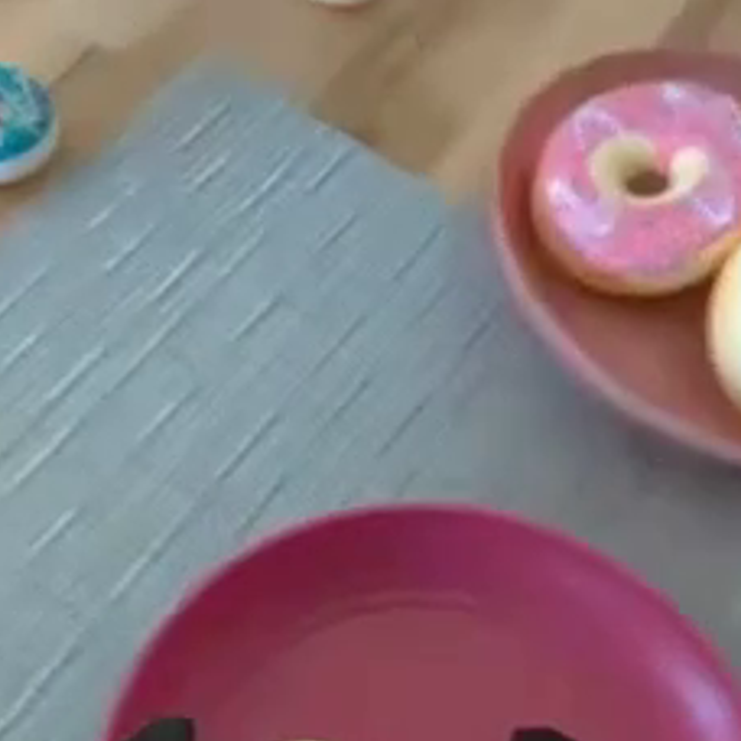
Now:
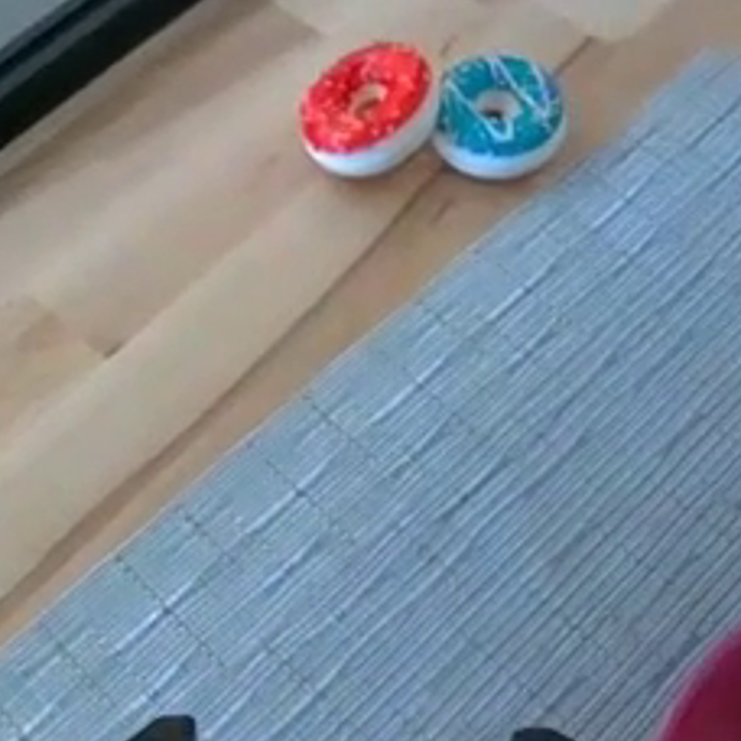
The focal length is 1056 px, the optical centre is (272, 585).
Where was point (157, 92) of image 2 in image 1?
out of view
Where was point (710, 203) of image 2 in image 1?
[200, 199]
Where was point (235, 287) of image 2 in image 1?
out of view
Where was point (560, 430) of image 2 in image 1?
[55, 422]
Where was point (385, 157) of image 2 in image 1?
out of view
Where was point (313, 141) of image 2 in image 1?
out of view
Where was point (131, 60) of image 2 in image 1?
out of view
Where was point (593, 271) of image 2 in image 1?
[89, 268]
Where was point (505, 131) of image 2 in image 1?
out of view
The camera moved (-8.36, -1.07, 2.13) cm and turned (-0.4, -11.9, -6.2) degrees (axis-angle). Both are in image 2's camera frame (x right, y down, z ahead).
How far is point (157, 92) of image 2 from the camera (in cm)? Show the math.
In image 1: out of view, so can't triangulate
Depth ≈ 39.8 cm
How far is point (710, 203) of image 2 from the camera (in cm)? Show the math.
In image 1: (200, 199)
Lens distortion: small
With the camera's turn undone = (200, 199) rotated by (0.4, 11.9, 6.2) degrees = (463, 192)
Parallax in x = 463 − 710 = -247 px
Pixels from centre = 463 − 272 = 191 px
Depth = (focal length × move right − pixels from centre × move ahead) ÷ parallax = (1056 × (-8.36) − 191 × 2.13) ÷ (-247) = (-8828.16 − 406.83) ÷ (-247) = -9234.99 ÷ (-247) = 37.4 cm
